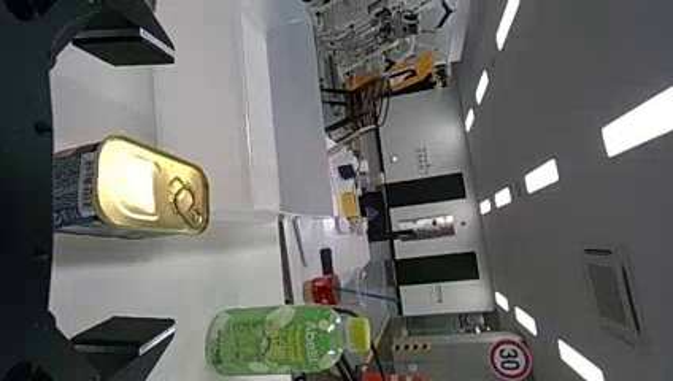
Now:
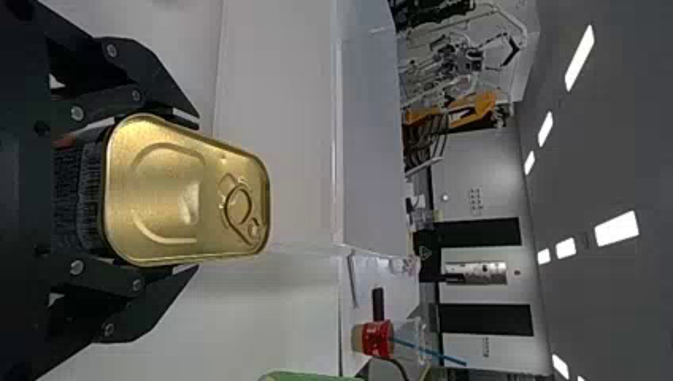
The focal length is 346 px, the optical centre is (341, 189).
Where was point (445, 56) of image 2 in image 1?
[382, 20]
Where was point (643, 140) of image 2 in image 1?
[561, 94]
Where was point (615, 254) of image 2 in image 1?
[542, 198]
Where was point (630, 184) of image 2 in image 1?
[552, 135]
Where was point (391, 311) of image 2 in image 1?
[340, 267]
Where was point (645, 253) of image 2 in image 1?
[565, 193]
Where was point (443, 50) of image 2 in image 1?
[380, 13]
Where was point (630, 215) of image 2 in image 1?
[552, 162]
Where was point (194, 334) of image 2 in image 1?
[163, 282]
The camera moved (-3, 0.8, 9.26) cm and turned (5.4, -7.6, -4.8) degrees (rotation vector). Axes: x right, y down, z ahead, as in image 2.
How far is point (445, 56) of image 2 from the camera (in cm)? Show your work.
In image 1: (382, 20)
Lens distortion: small
Without the rotation = (382, 20) rotated by (-5.4, 7.6, 4.8) degrees = (440, 61)
Disparity in x = 440 − 445 = -5 px, too small to triangulate
Depth by eye ≈ 373.9 cm
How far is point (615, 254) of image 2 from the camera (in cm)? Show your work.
In image 1: (542, 198)
Lens distortion: small
Without the rotation = (542, 198) rotated by (-5.4, 7.6, 4.8) degrees = (608, 254)
Disparity in x = 608 − 615 = -7 px, too small to triangulate
Depth by eye ≈ 398.0 cm
